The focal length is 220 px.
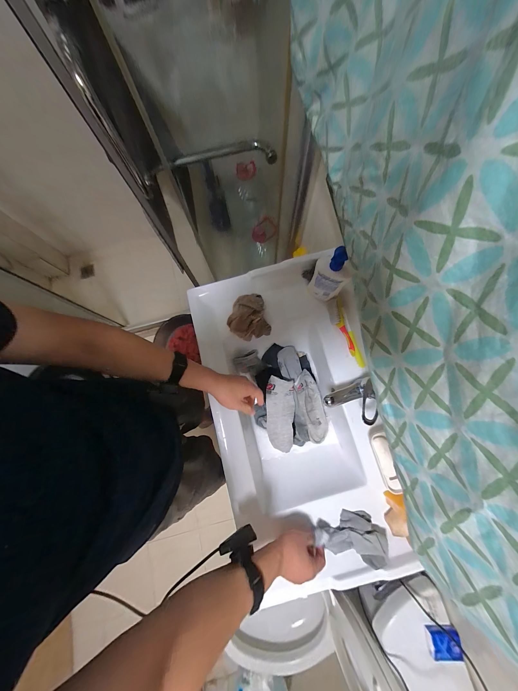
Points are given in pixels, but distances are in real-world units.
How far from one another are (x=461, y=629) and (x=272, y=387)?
0.767 m

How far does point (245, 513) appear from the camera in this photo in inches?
21.72

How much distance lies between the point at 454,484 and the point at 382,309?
15.3 centimetres

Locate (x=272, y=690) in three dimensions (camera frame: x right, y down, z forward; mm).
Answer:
(63, 1545, 996)

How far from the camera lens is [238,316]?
0.628m

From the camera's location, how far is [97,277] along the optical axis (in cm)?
179.5

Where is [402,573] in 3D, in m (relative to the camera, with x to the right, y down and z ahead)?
(0.319, 0.508, 0.495)

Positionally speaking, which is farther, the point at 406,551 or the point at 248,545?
the point at 406,551

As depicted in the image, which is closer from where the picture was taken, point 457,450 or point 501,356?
point 501,356

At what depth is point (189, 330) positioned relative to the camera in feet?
4.870

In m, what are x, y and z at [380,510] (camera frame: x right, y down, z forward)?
(0.309, 0.419, 0.566)

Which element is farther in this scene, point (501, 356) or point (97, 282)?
point (97, 282)

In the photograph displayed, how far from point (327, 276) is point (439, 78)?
1.395ft

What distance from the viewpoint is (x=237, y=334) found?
25.27 inches

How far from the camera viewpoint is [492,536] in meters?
0.151

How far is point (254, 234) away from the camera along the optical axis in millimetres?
1209

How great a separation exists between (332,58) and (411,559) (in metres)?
0.875

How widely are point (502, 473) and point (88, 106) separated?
2.740ft

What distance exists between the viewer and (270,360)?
0.744 meters

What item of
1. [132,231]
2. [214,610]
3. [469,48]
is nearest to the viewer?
[469,48]

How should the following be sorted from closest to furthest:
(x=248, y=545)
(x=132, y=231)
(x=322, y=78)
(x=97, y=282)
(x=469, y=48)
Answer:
(x=469, y=48)
(x=322, y=78)
(x=248, y=545)
(x=132, y=231)
(x=97, y=282)

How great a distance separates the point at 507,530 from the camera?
0.460ft

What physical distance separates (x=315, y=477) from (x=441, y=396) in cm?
64.4
